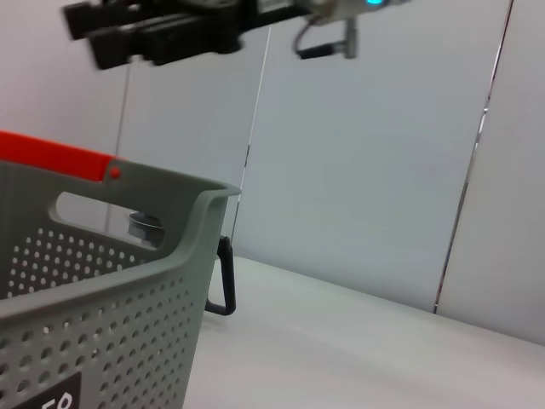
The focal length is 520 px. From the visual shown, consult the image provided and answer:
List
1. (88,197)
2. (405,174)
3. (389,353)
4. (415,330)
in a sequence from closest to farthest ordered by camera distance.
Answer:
(88,197), (389,353), (415,330), (405,174)

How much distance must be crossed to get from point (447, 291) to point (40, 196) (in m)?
0.65

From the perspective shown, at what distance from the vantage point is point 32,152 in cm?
43.5

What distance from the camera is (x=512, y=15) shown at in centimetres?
79.1

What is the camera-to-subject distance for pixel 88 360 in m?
0.23

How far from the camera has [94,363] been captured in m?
0.24

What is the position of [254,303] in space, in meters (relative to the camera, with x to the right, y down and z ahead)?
(-0.017, 0.131, 0.713)

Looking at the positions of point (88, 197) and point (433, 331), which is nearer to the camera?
point (88, 197)

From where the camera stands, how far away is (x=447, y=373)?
60.2 cm

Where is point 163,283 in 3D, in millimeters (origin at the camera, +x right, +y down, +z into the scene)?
(-56, 41, 283)

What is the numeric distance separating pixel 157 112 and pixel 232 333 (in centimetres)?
30.1

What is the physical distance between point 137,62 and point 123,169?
267 millimetres

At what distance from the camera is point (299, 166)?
930 mm

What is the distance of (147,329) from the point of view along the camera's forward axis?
0.28 metres

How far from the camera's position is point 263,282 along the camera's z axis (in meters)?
0.83

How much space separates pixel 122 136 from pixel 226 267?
0.664 ft

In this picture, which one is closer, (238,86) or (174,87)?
(174,87)

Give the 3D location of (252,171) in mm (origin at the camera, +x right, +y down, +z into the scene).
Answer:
(-27, -68, 966)

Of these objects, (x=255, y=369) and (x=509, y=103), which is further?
(x=509, y=103)

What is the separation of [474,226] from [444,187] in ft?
0.25

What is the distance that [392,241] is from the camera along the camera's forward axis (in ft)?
2.87

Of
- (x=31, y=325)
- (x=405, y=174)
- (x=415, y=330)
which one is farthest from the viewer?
(x=405, y=174)

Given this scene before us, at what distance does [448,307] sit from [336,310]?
21.5 centimetres
